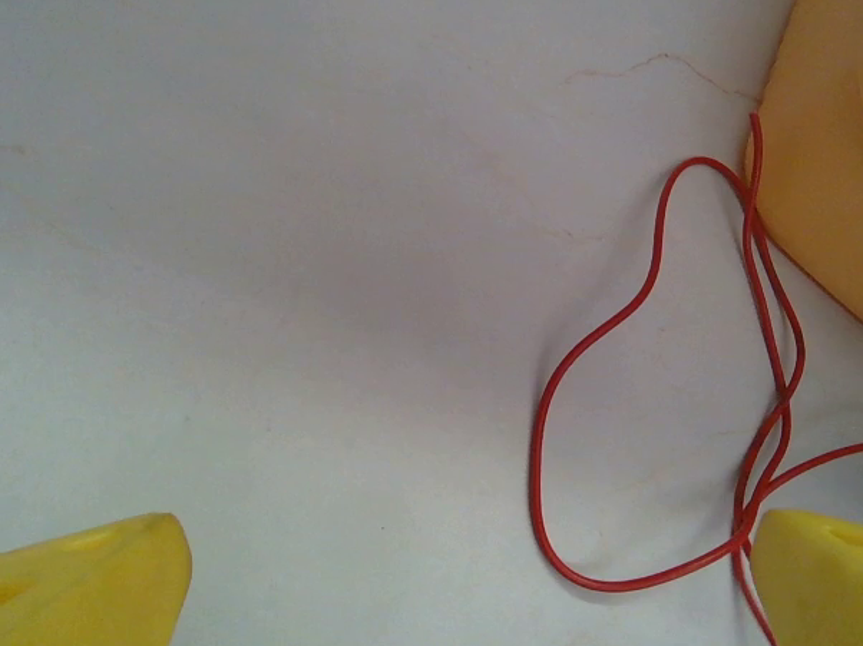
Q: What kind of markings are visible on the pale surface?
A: Faint, thin brownish lines
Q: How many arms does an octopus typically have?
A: Eight arms
Q: Side of the spot seen at [839, 161] with respect to the end effector: left or right? Tell me briefly.
A: Right, as far as I can tell.
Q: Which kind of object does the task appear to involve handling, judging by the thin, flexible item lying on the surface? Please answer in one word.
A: Cable
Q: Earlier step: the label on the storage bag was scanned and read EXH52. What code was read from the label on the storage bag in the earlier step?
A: EXH52
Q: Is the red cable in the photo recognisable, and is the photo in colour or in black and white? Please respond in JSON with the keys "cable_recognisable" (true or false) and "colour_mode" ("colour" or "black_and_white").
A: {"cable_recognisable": true, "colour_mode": "colour"}
Q: How much farther forward along the gripper's pointing direction is the spot seen at [839, 161] than the fingertips? No need to be exact. Tell me briefly.
A: 14 centimeters from the fingertips.
